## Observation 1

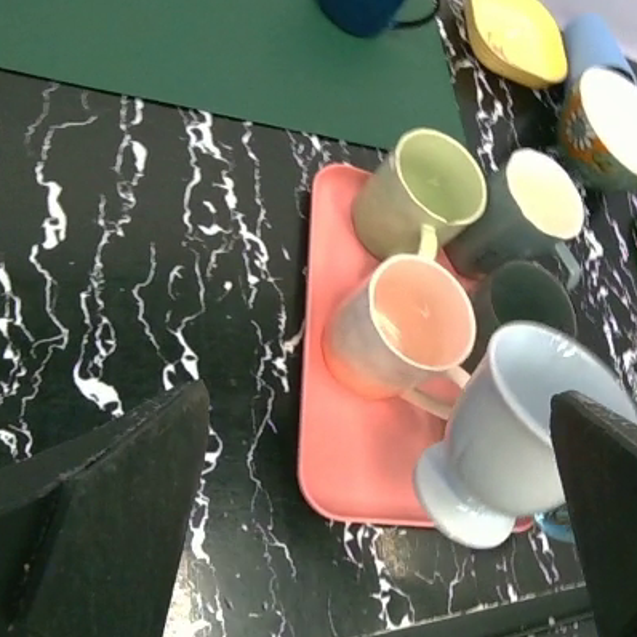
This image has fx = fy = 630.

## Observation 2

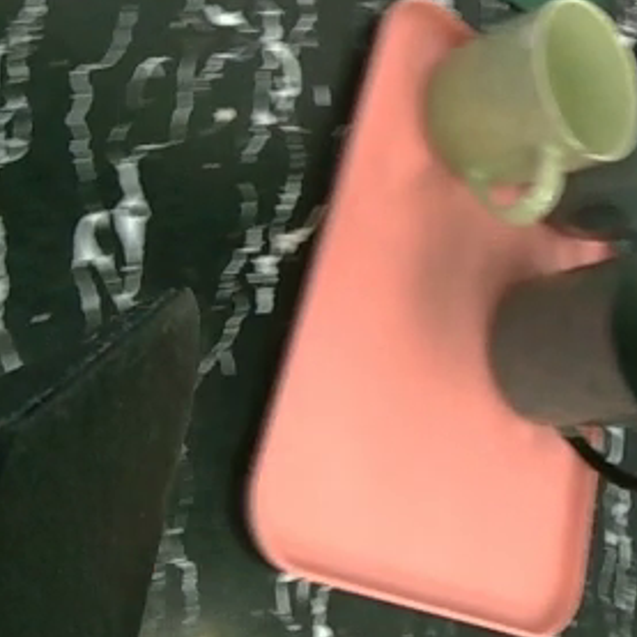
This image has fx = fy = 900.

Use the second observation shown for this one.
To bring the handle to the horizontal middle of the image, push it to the left.
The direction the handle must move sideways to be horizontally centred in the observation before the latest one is left.
